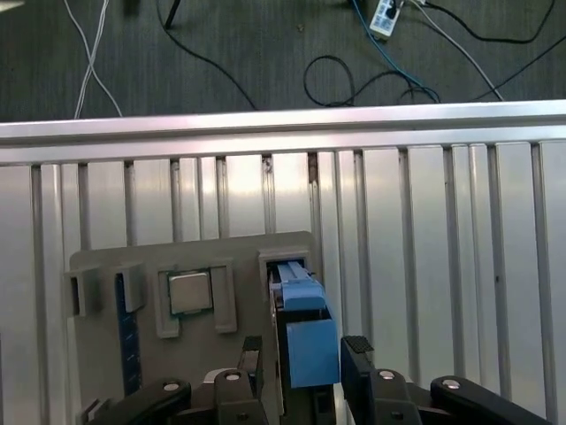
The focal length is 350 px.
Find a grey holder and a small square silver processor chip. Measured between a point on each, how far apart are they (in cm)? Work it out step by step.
Grey holder: at (106, 266), depth ≈ 29.1 cm
Small square silver processor chip: at (189, 293), depth ≈ 28.3 cm
Offset in the image plane ≈ 7.5 cm
Depth offset = 29.1 - 28.3 = 0.8 cm
Distance = sqrt(offset in the image plane^2 + depth offset^2) = sqrt(7.5^2 + 0.8^2) = 7.5 cm
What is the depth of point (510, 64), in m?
1.184
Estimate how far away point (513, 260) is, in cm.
30.8
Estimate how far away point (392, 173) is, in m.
0.307
